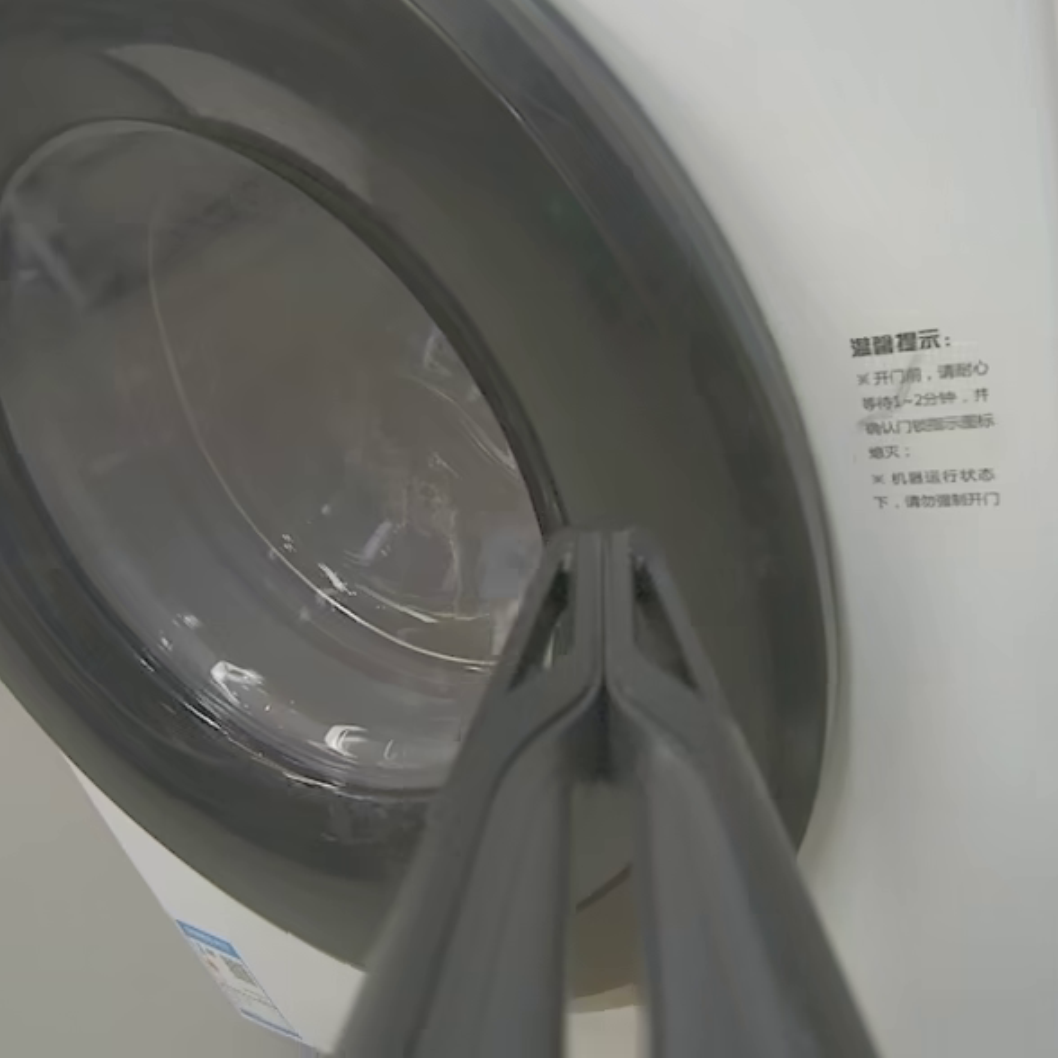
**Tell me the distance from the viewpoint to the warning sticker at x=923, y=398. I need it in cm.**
20.8 centimeters.

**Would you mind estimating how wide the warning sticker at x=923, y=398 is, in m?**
0.033 meters.

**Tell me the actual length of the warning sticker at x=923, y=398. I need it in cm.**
4.6 centimeters.

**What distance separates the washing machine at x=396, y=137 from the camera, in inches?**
8.7 inches.

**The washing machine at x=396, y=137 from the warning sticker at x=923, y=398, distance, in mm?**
144 millimeters.

